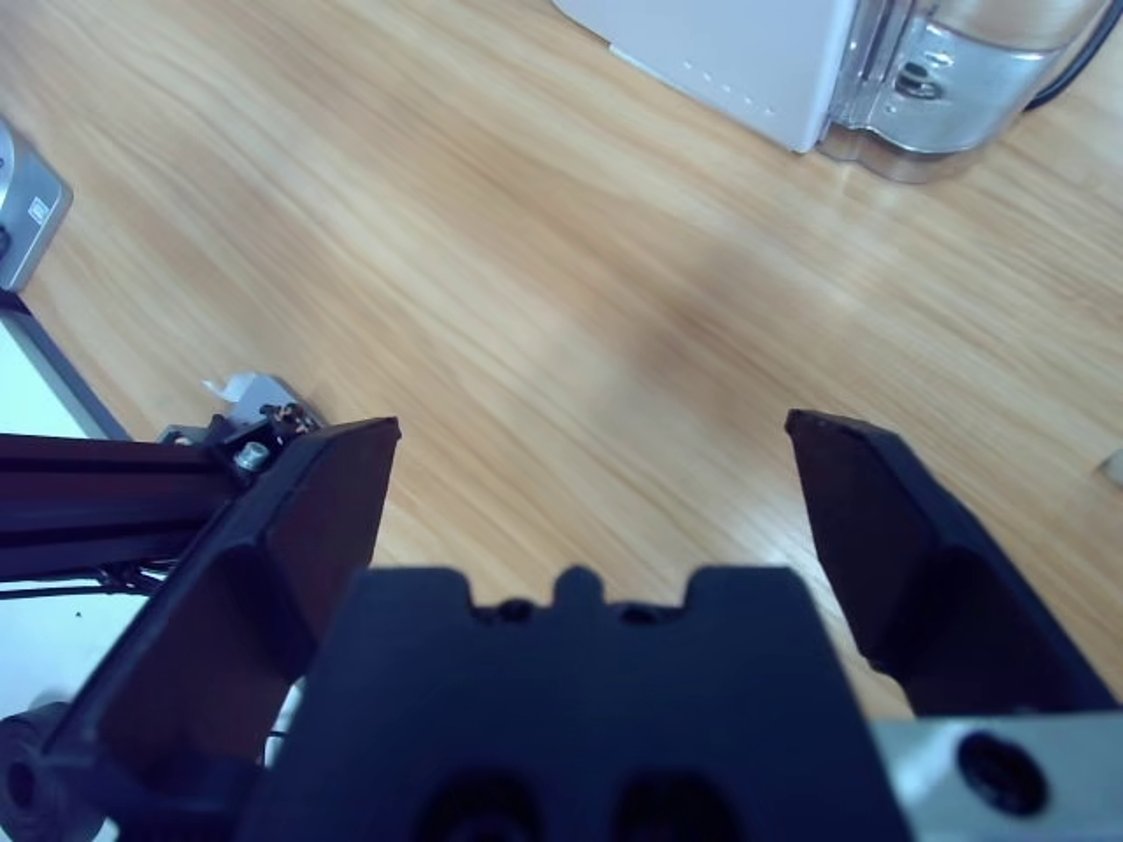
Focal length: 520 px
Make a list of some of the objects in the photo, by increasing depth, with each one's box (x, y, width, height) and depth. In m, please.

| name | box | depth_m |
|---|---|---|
| white coffee machine | [554, 0, 567, 182] | 0.202 |
| white coffee machine | [0, 119, 72, 172] | 0.389 |

